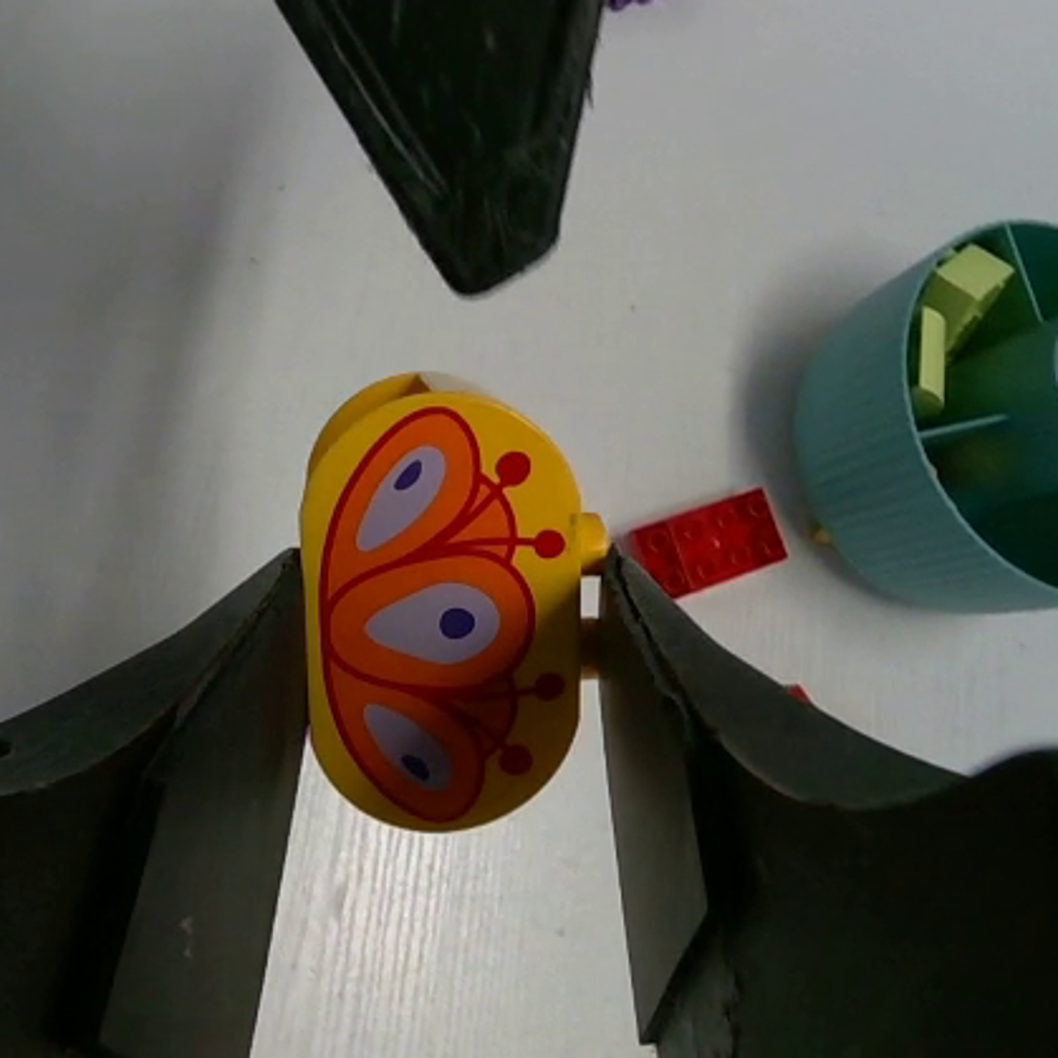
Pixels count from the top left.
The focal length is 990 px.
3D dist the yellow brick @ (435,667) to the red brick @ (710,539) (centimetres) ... 28
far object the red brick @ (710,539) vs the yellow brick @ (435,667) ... red brick
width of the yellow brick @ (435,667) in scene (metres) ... 0.04
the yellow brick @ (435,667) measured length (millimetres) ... 62
